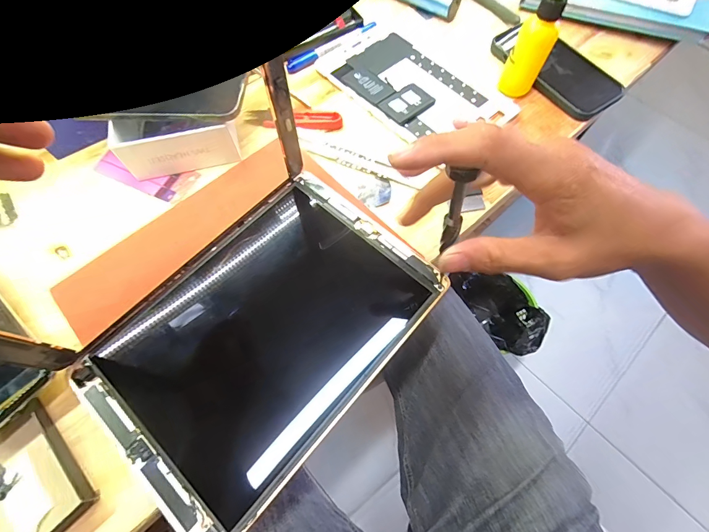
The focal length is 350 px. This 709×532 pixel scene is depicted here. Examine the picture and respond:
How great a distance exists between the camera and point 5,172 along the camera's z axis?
0.151 meters

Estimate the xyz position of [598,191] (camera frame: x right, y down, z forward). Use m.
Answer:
(0.119, -0.036, 0.169)

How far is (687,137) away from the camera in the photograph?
113.9 centimetres

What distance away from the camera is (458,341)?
43.8cm

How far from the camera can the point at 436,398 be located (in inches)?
16.68

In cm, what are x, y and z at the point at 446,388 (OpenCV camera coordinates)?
(11.3, 14.9, 42.2)

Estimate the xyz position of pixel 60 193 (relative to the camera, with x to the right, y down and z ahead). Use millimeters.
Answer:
(-281, -70, 331)

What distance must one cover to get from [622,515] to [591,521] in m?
0.680

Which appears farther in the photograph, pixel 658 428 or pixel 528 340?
pixel 658 428

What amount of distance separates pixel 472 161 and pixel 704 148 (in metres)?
1.467

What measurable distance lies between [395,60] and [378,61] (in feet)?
0.064

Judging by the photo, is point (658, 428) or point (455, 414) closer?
point (455, 414)

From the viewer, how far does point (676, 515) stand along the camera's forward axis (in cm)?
77.9

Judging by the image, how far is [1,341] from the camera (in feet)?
0.644

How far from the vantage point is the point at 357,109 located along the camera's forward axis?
367mm

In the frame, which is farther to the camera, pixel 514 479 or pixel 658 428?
pixel 658 428

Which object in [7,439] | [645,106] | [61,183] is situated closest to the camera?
[7,439]

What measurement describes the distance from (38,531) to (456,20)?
607mm

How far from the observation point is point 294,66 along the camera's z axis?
0.385m

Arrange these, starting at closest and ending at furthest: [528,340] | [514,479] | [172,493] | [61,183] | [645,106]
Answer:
[172,493] < [61,183] < [514,479] < [528,340] < [645,106]

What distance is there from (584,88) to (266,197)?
0.353 m

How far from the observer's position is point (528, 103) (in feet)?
1.226

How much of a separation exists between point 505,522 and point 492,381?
0.454 feet
